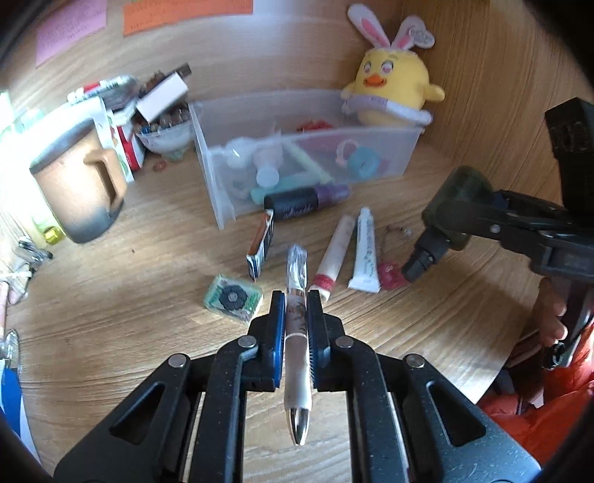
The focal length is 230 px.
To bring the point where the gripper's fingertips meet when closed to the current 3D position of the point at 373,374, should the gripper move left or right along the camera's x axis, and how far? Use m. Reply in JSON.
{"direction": "right", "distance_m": 0.024}

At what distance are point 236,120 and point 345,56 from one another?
280 mm

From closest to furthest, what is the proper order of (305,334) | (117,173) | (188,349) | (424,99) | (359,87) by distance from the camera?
1. (305,334)
2. (188,349)
3. (117,173)
4. (424,99)
5. (359,87)

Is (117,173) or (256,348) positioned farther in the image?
(117,173)

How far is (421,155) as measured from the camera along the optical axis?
1.109 feet

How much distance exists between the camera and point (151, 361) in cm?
11.7

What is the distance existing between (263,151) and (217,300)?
112 millimetres

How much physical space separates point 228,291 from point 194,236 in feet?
0.247

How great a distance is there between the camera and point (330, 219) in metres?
0.216

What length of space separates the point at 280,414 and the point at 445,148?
48.3 centimetres

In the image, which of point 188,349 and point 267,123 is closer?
point 188,349

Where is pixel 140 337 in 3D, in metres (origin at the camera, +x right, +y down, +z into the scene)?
(-0.114, 0.071, 0.126)

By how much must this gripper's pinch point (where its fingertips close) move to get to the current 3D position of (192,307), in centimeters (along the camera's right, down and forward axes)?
(-7.6, 1.4, 1.8)

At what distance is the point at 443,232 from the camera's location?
0.120 m

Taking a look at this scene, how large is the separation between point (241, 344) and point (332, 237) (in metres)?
0.130

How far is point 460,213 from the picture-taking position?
106 mm

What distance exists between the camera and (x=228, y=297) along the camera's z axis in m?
0.143

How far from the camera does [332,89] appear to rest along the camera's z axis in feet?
1.287

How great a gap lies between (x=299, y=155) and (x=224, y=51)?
27.2 centimetres

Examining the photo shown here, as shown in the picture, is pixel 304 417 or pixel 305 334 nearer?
pixel 304 417

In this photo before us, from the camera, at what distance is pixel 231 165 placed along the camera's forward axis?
6.28 inches

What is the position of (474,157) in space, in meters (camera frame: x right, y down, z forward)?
(0.323, -0.150, 0.301)

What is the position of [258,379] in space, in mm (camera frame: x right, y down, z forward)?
(-13, 45, 64)

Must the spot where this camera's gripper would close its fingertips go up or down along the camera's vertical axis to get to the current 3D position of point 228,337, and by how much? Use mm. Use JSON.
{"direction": "down", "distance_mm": 29}

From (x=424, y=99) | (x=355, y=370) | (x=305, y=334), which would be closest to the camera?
(x=355, y=370)

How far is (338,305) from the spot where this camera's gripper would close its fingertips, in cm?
4.3

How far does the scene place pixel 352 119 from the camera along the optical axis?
335 millimetres
